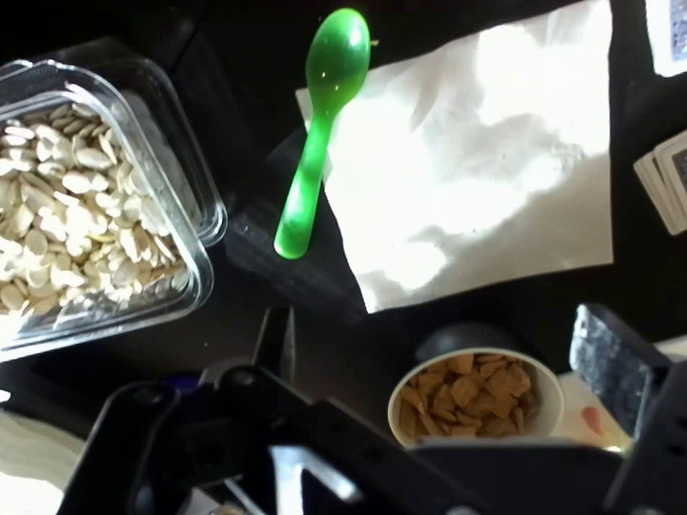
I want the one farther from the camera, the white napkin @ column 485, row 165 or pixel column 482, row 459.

The white napkin @ column 485, row 165

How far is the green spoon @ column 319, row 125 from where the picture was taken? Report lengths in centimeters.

30 cm

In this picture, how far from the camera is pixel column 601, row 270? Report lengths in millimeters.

352 mm

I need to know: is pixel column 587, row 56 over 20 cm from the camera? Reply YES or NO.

YES

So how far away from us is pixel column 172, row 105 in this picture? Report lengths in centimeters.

31 cm

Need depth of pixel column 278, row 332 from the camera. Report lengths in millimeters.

136 mm

